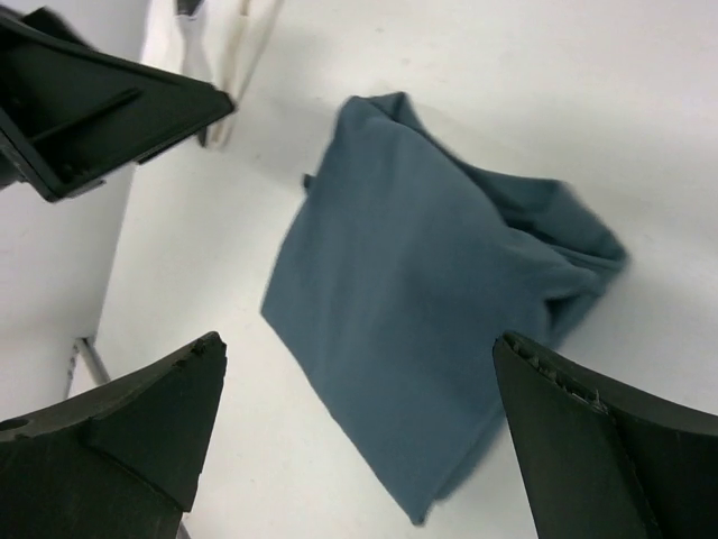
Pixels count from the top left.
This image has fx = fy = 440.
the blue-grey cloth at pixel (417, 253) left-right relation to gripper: Right
